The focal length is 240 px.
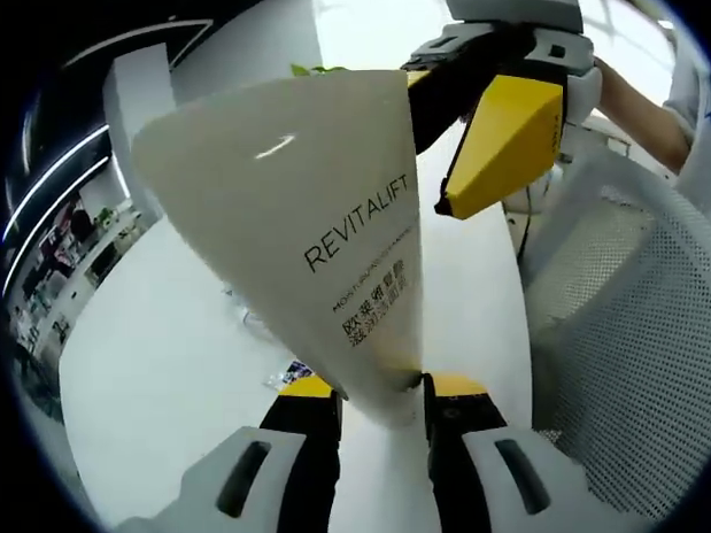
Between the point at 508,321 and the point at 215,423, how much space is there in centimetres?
28.5

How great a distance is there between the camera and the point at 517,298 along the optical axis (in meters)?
0.198

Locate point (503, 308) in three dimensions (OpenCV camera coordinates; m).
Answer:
(0.137, 0.039, 0.195)

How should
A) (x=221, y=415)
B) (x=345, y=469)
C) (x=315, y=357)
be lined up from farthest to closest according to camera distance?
(x=221, y=415) > (x=345, y=469) > (x=315, y=357)

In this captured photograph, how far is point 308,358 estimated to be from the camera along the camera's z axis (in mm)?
59

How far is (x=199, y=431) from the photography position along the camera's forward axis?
0.154 metres

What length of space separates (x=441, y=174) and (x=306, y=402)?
0.482 metres

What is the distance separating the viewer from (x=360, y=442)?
139 millimetres

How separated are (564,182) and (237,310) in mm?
402

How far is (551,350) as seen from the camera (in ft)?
0.503

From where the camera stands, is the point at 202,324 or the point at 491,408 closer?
the point at 491,408

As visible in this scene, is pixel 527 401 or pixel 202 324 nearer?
pixel 527 401

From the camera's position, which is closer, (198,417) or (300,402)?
(300,402)

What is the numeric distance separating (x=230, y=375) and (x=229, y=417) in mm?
45

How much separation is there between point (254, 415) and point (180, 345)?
158 mm

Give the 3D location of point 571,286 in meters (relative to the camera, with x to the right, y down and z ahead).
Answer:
(0.203, 0.018, 0.162)

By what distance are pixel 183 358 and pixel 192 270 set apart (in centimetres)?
19.7

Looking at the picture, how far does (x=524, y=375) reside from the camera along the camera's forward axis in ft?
0.468

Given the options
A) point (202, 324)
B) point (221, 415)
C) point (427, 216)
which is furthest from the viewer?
point (427, 216)

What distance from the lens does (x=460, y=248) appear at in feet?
0.885

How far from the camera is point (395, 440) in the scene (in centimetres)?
13.6

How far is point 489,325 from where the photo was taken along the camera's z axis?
7.32 inches

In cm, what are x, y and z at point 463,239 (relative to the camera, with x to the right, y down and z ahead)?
(13.4, -3.4, 28.1)
